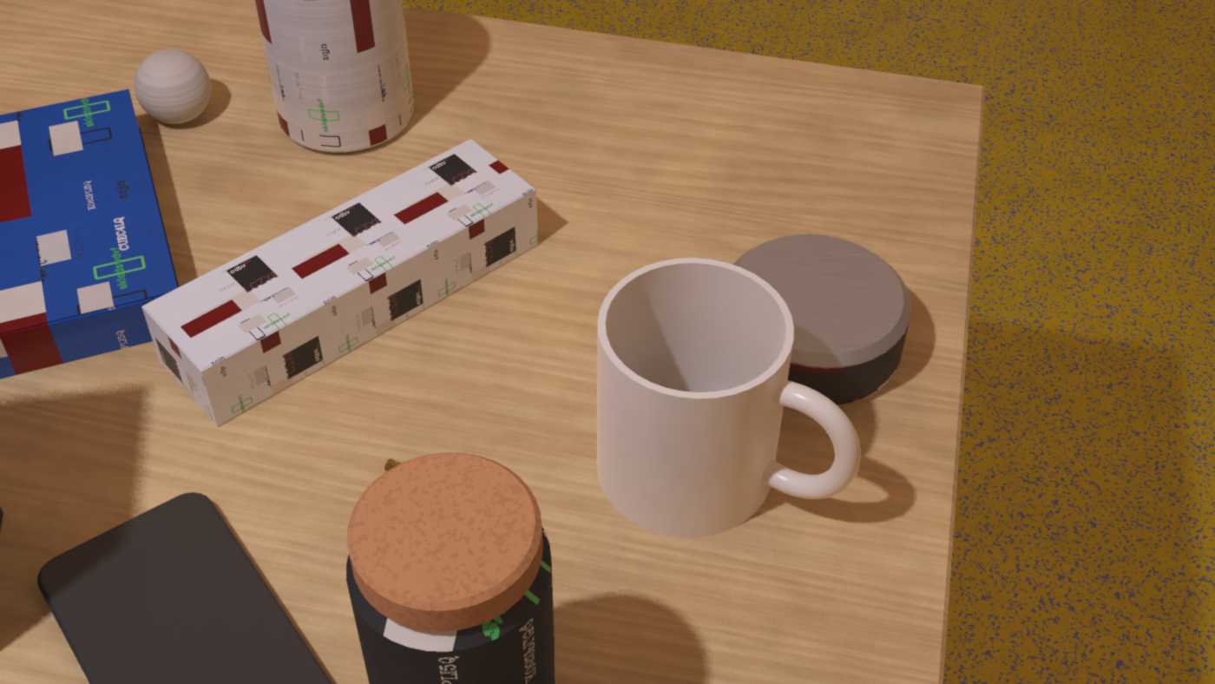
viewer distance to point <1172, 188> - 168.0 cm
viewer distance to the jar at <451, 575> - 41.6 cm
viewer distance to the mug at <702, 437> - 53.6 cm
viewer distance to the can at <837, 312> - 62.5 cm
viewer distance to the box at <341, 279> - 63.3 cm
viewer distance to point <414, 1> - 194.2 cm
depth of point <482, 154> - 69.6 cm
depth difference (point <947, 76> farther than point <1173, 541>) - 50.6 cm
